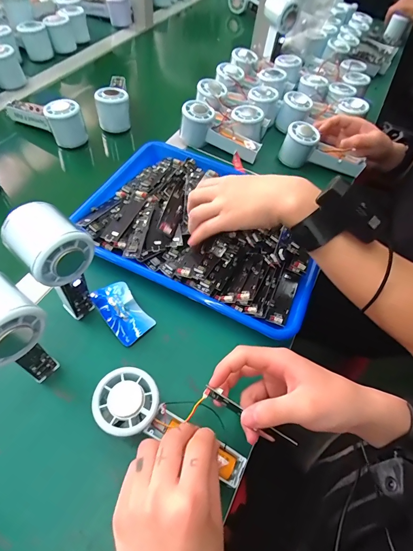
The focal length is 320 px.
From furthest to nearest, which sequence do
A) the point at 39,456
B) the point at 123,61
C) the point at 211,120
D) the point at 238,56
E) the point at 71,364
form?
the point at 123,61, the point at 238,56, the point at 211,120, the point at 71,364, the point at 39,456

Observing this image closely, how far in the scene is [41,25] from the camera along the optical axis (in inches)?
26.90

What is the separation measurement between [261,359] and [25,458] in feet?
0.810

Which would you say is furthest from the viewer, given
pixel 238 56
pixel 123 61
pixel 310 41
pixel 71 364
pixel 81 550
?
pixel 123 61

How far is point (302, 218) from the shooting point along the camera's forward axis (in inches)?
13.73

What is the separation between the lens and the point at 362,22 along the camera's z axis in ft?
2.792

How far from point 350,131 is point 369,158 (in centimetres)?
6.1

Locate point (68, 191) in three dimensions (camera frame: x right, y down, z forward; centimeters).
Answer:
(-26.8, -16.4, 61.6)

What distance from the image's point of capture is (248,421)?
272 mm

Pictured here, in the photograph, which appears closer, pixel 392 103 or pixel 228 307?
pixel 228 307

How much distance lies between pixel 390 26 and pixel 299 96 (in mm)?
597

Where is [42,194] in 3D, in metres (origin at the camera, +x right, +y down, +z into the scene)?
(-0.309, -0.152, 0.597)

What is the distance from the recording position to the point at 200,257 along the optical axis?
422 mm

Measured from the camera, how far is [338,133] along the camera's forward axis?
0.584 m

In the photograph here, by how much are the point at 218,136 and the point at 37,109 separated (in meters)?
0.319

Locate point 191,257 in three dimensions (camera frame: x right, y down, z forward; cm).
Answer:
(-2.0, -2.5, 42.2)

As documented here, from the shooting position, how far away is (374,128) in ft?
1.800

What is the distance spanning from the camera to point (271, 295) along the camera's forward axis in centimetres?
40.9

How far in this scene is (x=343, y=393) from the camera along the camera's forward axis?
28.2cm

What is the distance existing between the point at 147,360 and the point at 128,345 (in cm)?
2.9

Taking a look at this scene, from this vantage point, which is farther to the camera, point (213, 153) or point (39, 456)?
point (213, 153)

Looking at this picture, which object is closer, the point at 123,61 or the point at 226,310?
the point at 226,310

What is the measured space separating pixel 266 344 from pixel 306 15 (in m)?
1.004
